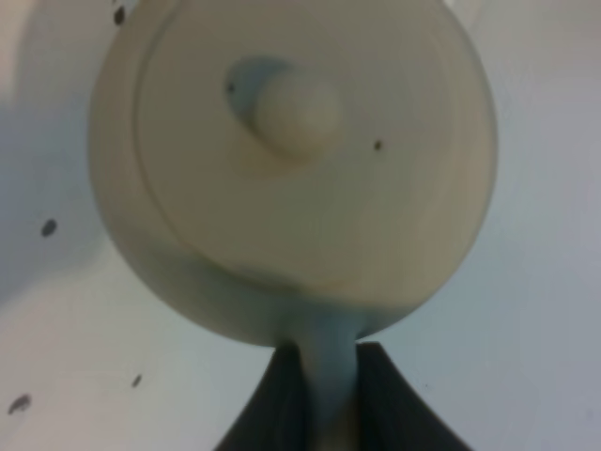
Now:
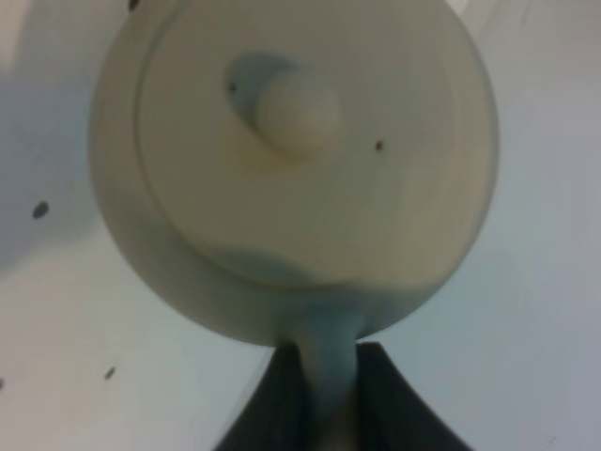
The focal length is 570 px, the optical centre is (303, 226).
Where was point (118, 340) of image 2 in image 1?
[139, 350]
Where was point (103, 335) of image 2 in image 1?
[124, 346]
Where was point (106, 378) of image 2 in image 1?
[132, 386]
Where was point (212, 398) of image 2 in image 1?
[240, 401]
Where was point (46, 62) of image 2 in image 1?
[38, 84]
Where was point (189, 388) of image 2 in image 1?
[215, 392]
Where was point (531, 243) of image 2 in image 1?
[548, 222]
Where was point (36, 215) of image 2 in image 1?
[44, 233]
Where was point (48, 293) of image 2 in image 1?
[64, 309]
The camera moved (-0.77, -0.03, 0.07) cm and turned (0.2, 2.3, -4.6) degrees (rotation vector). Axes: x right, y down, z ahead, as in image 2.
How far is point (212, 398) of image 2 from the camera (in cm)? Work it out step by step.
Match in image 1: (240, 401)
Lens distortion: small
With the camera's turn undone = (240, 401) rotated by (-0.2, -2.3, 4.6) degrees = (203, 398)
Disparity in x = 203 - 212 = -9 px, too small to triangulate
Depth by eye ≈ 44.1 cm
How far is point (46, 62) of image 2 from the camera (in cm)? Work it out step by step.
Match in image 1: (38, 84)
Lens distortion: small
With the camera's turn undone = (38, 84) rotated by (-0.2, -2.3, 4.6) degrees = (22, 61)
Disparity in x = 22 - 46 = -24 px
Pixels from centre = 22 - 303 = -281 px
Depth = (focal length × move right - pixels from centre × move ahead) / disparity = (570 × (-0.77) - (-281) × 0.07) / (-24) = (-438.9 - (-19.67)) / (-24) = -419.23 / (-24) = 17.5 cm
